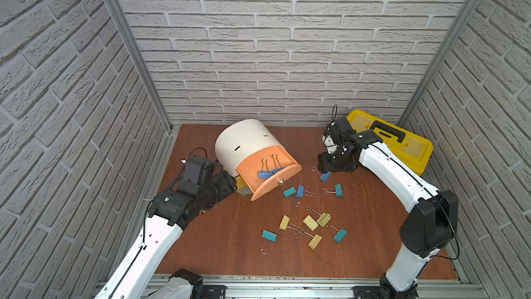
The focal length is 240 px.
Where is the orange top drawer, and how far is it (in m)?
(249, 171), 0.843 m
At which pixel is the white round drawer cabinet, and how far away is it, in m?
(242, 138), 0.903 m
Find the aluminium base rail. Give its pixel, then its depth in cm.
(291, 296), 77.3 cm
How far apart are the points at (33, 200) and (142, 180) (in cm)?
48.1
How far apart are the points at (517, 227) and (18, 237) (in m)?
1.231
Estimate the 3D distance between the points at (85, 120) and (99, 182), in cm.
19.9
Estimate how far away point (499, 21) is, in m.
0.720
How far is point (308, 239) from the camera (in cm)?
86.7
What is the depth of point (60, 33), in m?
0.619
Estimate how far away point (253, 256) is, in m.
0.842
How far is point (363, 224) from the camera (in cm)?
91.6
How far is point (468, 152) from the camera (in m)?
0.822
